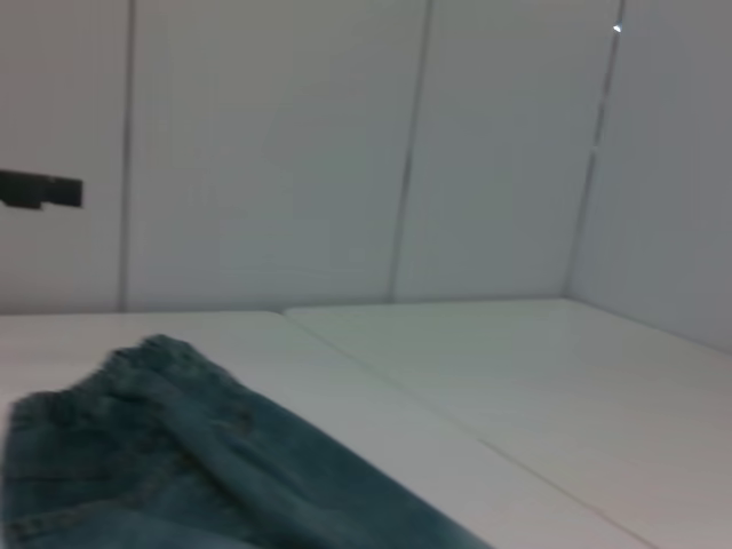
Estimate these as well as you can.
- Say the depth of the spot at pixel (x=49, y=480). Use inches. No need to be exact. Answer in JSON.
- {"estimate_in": 17}
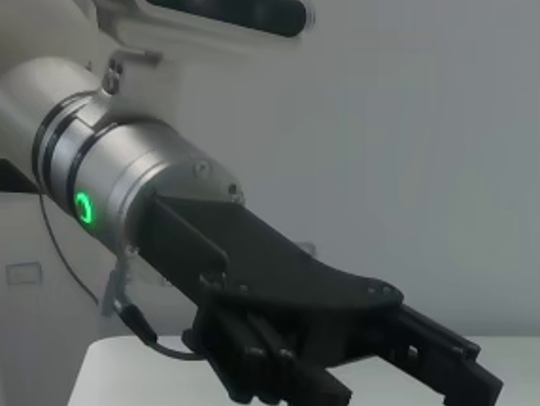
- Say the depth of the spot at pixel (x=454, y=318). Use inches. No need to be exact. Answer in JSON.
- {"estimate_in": 33}
